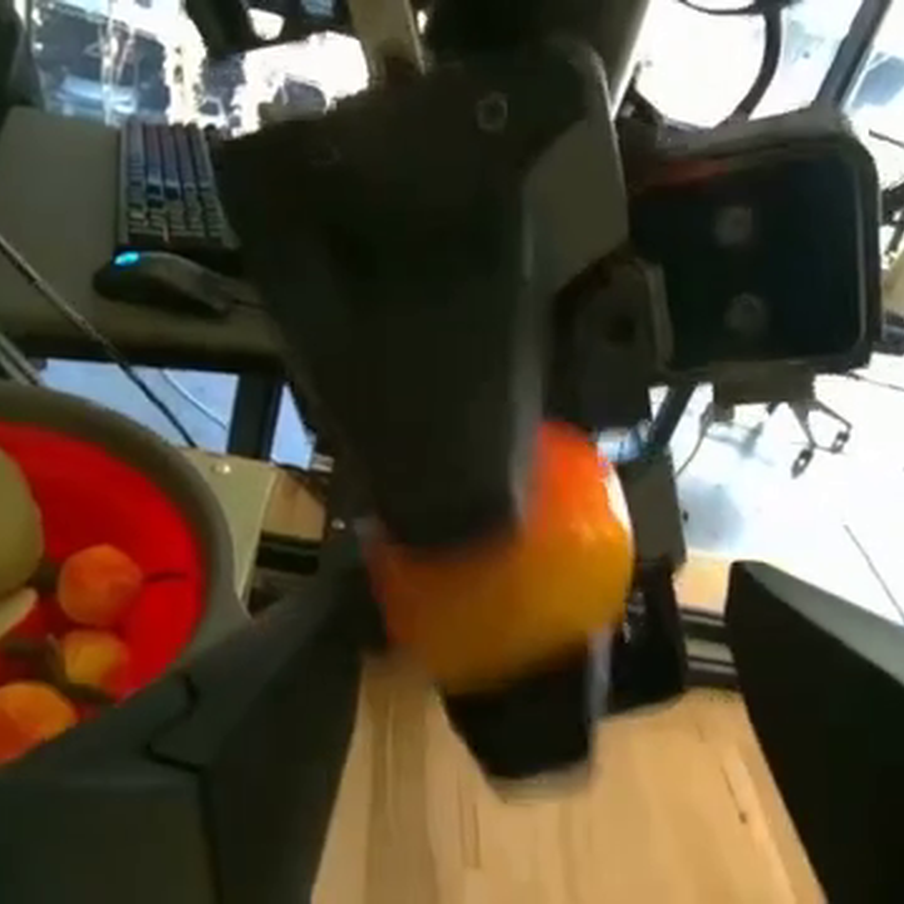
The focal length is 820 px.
Which direction and how far sideways to align the fingertips with the orange ball @ (28, 714) in cm? left: 14.9 cm
Along the direction of approach, how far does the orange ball @ (28, 714) lie ahead of the tips in cm? 10.7 cm
image from the wrist: is it up or down to get on the orange ball @ (28, 714) down
